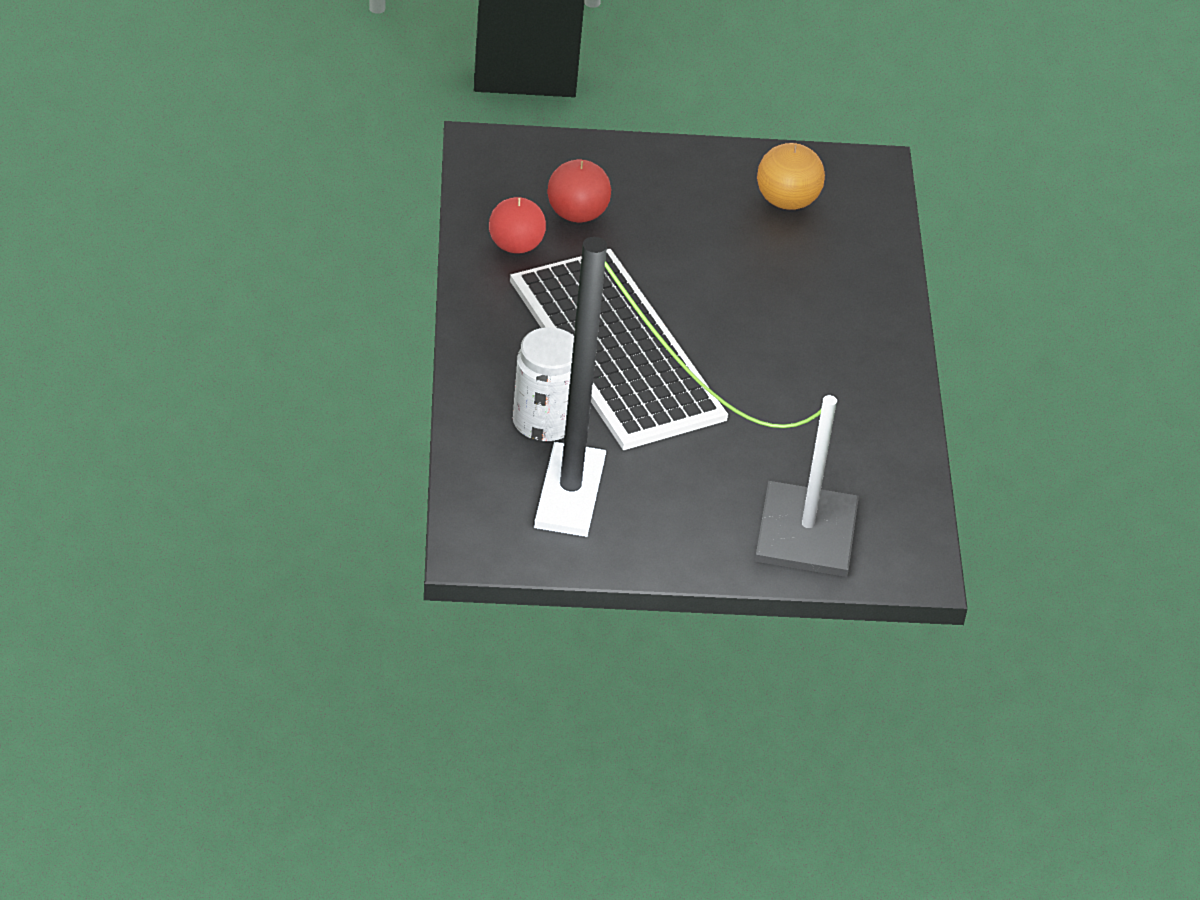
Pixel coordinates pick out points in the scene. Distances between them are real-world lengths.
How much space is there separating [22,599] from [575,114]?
1403 millimetres

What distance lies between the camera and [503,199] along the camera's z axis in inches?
148.45

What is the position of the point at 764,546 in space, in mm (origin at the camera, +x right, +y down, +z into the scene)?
(177, 104, 3370)

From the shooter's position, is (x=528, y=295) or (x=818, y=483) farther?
(x=528, y=295)

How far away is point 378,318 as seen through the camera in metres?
4.901

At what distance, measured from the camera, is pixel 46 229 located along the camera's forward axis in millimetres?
4990

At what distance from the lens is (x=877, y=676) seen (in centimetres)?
444.7

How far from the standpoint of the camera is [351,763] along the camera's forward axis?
13.976ft

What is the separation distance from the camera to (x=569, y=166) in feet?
12.197

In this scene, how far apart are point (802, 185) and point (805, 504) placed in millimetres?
528

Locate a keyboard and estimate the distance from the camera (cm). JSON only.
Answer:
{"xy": [625, 355], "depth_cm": 356.5}

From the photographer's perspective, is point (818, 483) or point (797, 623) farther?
point (797, 623)

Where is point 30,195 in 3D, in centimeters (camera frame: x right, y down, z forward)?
(-91.5, -40.9, 504.5)

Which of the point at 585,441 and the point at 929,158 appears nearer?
the point at 585,441

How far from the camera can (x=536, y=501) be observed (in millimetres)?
3413

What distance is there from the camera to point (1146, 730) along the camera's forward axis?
441.3 cm

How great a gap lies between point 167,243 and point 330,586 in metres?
0.784

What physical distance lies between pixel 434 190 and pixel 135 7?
0.693 m
